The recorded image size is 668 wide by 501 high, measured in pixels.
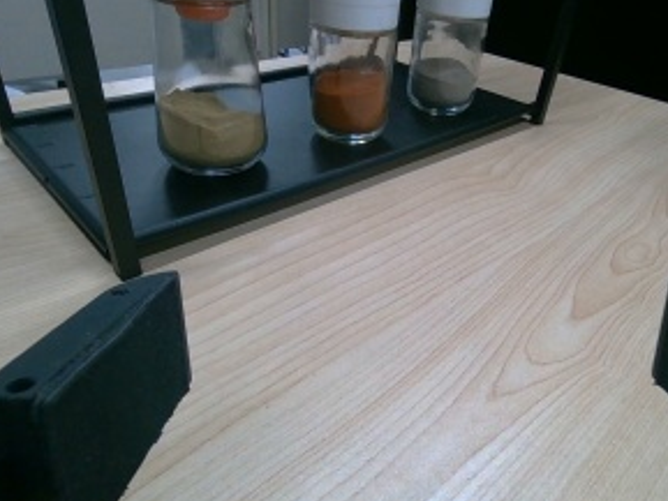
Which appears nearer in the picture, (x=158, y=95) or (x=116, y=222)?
(x=116, y=222)

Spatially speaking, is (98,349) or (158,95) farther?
(158,95)

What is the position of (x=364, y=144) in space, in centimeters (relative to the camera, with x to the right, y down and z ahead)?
(2.3, -8.0, 37.9)

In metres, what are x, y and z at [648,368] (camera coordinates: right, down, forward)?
(0.134, 0.050, 0.203)

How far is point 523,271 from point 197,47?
21.2 centimetres

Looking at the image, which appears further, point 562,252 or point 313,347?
point 562,252

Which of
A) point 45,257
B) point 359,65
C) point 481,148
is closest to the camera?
point 45,257

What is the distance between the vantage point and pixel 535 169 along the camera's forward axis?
1.253 ft

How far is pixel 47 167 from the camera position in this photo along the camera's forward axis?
0.316 m

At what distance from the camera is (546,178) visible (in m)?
0.366

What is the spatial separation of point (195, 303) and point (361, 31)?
8.32 inches

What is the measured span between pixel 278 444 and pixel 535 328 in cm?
12.7

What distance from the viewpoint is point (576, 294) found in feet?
0.812

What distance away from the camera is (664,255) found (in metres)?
0.282

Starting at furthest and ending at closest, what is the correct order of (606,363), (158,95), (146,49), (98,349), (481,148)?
(146,49) → (481,148) → (158,95) → (606,363) → (98,349)

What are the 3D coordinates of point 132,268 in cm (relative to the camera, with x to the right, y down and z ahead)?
(-9.4, 0.9, 24.1)

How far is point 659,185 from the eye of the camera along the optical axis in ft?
1.202

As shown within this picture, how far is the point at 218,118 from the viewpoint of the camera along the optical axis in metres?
0.293

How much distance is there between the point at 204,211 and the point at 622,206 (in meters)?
0.275

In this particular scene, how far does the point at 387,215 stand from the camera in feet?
1.015

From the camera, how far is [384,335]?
218 millimetres

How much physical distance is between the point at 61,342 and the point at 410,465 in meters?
0.127

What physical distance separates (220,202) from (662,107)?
53.5 centimetres
